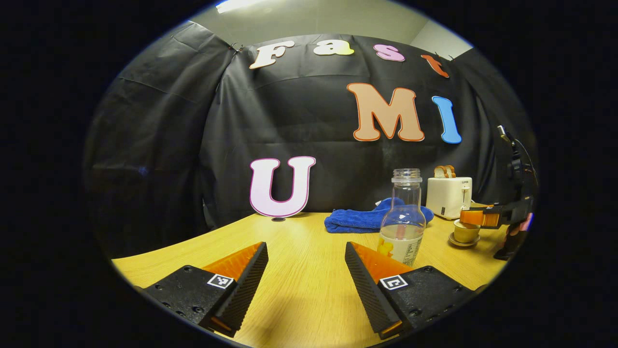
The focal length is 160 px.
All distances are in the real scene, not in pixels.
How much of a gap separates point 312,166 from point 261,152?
292 mm

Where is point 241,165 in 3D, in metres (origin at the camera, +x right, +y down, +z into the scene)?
(-0.368, -0.074, 0.789)

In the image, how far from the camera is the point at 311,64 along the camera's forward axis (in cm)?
68.7

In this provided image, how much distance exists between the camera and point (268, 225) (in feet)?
1.735

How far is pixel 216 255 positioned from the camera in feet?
0.864

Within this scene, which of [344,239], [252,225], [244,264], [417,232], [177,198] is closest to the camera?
[244,264]

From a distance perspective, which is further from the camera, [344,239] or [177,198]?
[177,198]

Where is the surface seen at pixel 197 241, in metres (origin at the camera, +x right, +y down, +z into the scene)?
(-0.318, 0.208, 0.319)

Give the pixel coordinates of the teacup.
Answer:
(464, 233)

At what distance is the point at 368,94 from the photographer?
2.011 ft

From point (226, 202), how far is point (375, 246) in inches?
30.64

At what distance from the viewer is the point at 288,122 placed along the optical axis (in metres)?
0.755

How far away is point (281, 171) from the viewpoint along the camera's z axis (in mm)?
776

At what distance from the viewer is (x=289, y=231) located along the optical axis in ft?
1.529

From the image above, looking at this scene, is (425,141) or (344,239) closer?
(344,239)

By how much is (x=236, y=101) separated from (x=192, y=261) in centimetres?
95.8

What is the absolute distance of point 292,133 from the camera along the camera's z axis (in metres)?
0.758

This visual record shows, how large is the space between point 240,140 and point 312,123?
41.3 centimetres
